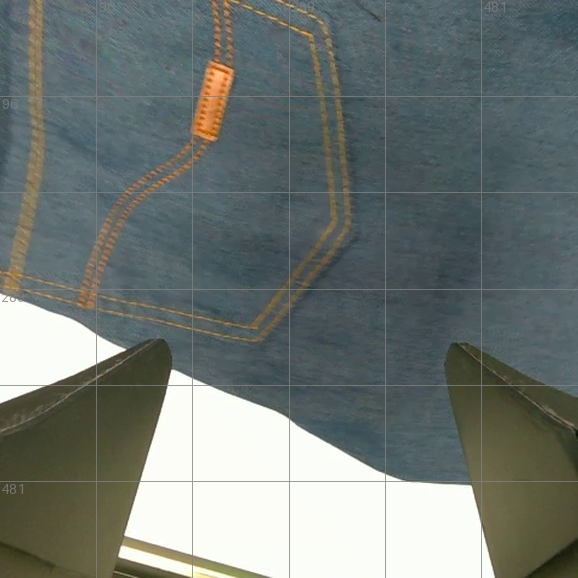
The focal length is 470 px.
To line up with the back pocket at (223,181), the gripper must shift left.
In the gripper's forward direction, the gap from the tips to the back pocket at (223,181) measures 96 mm.
